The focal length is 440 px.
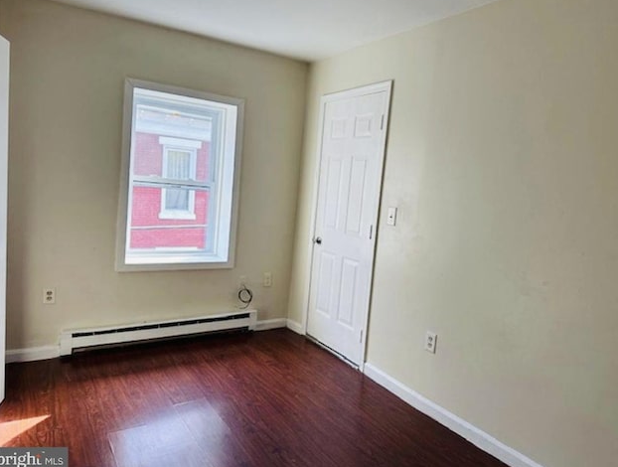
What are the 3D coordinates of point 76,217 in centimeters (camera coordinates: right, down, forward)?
(-160, -11, 303)

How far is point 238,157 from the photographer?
3.63 metres

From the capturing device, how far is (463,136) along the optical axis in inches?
99.2

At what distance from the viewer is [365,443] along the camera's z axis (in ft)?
7.61

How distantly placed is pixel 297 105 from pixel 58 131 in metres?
1.88

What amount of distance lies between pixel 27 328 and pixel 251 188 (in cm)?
190

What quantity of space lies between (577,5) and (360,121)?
153 centimetres

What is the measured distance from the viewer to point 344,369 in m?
3.25

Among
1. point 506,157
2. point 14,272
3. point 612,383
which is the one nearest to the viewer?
point 612,383

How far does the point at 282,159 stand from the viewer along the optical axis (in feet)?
12.7

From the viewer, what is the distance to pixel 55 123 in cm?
289

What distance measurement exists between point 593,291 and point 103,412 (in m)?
2.50

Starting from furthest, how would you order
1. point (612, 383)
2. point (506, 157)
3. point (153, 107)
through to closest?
point (153, 107)
point (506, 157)
point (612, 383)

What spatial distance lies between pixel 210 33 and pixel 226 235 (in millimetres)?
1559

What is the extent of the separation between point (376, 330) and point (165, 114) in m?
2.29

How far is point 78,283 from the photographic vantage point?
3.10 m

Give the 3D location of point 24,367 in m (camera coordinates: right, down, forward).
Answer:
(-1.84, 0.86, 2.86)

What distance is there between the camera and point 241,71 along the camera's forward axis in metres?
3.56

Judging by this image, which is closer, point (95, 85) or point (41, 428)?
point (41, 428)

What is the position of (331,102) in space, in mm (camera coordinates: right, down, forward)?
(180, -1054, 3571)

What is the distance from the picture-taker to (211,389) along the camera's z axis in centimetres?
276

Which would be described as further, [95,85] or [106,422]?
[95,85]

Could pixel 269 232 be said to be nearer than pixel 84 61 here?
No
